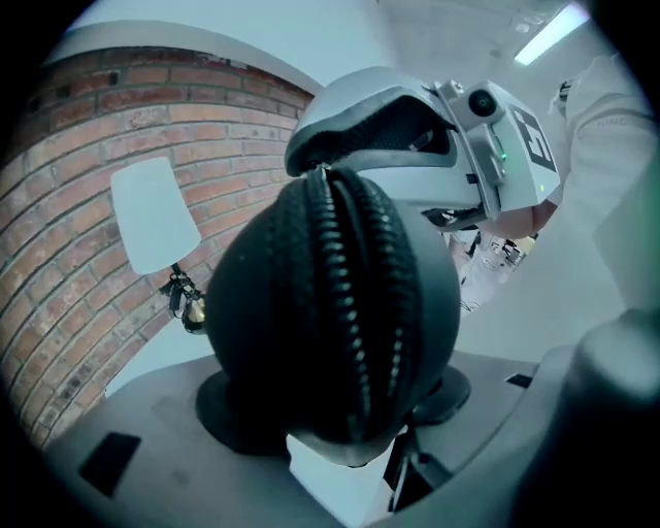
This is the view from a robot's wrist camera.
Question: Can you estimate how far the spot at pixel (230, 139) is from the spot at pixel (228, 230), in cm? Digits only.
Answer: 30.7

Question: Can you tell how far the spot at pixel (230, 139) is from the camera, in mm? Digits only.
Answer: 365

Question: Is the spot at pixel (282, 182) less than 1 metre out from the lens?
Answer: yes

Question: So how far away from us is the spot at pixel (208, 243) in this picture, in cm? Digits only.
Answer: 43.1

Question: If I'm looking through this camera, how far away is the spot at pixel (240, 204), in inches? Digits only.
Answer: 19.8

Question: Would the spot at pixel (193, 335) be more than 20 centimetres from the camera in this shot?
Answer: yes

